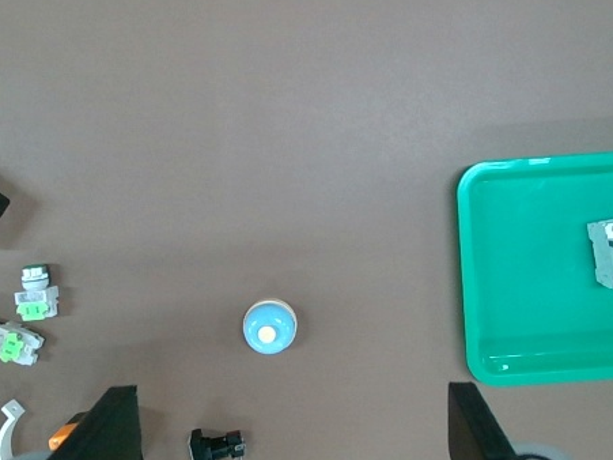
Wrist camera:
An arm moving in from the image's left side grabs the first object it reaches horizontally. Which is it, the blue-capped button seen at <268, 321> or the white curved bracket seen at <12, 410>? the white curved bracket
To make space for a caption beside the blue-capped button seen at <268, 321>, away from the white curved bracket, should the image be padded on the right or left edge? right
After rotating the image 180 degrees, would the white curved bracket be shown lower than the blue-capped button seen at <268, 321>? no
To get the green tray seen at <540, 321> more centred, should the arm rotate the camera a bit right? yes
